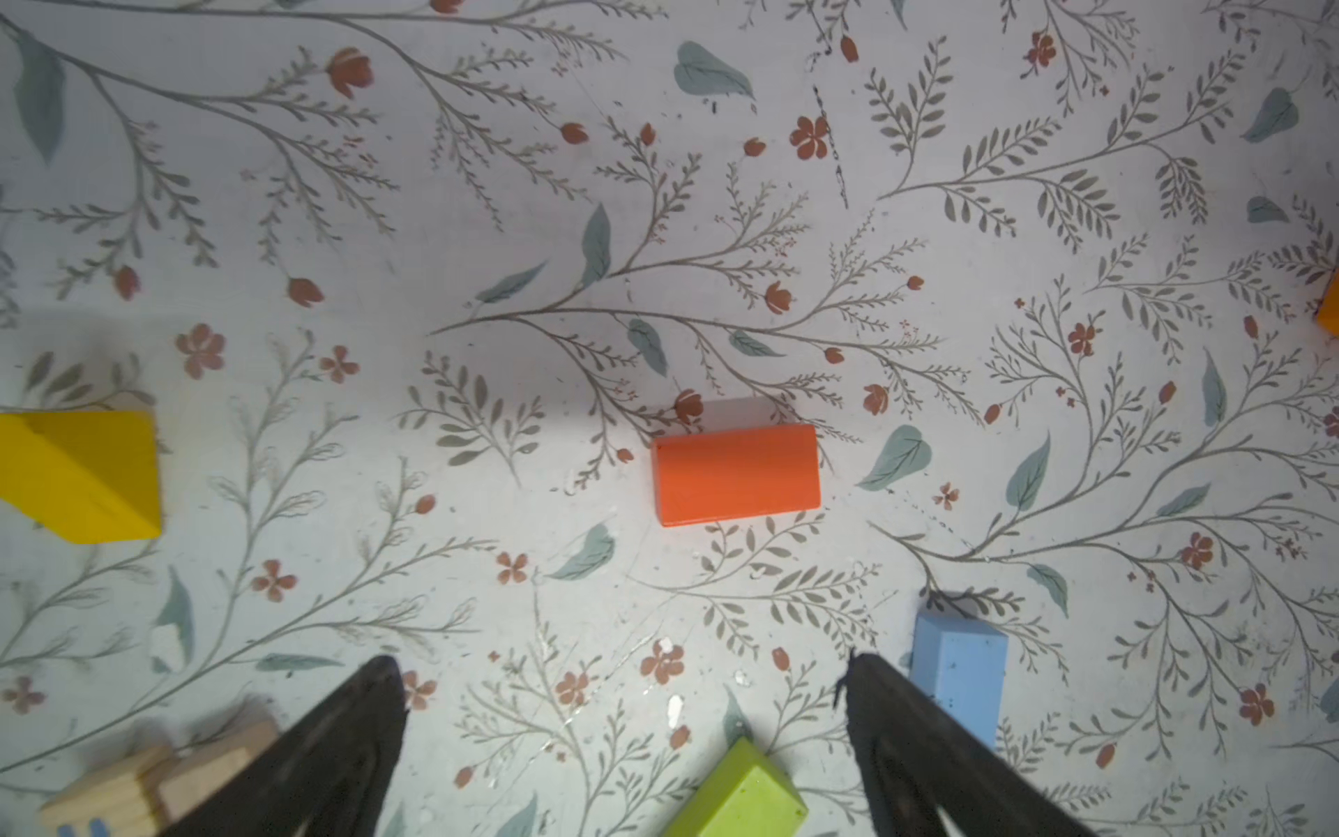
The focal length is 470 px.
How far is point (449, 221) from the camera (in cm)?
17.2
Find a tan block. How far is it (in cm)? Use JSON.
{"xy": [216, 762], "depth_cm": 15.5}
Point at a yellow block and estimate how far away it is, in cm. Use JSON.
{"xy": [81, 460], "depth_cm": 13.8}
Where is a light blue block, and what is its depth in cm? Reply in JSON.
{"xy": [959, 649], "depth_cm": 18.2}
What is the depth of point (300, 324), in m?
0.167
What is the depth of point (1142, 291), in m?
0.203
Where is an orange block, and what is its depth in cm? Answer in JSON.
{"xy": [732, 475], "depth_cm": 16.9}
